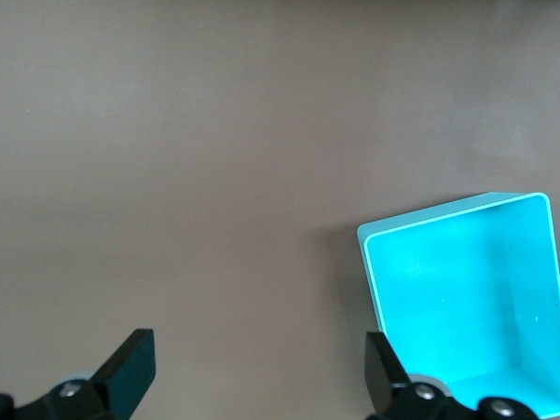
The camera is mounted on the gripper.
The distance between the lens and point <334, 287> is 57.4 centimetres.
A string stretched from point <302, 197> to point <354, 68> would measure 20.4 centimetres.
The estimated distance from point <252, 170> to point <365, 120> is 18.5 centimetres.
